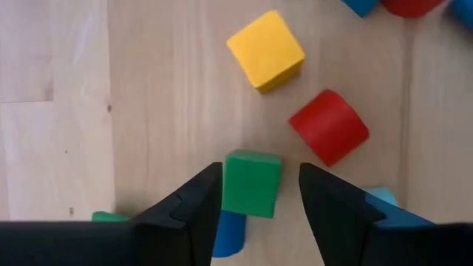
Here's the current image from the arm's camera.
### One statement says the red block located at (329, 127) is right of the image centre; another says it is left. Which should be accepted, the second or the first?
the first

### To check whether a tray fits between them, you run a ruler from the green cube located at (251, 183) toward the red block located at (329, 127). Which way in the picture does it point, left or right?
right

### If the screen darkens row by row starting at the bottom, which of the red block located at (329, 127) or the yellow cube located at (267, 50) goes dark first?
the red block

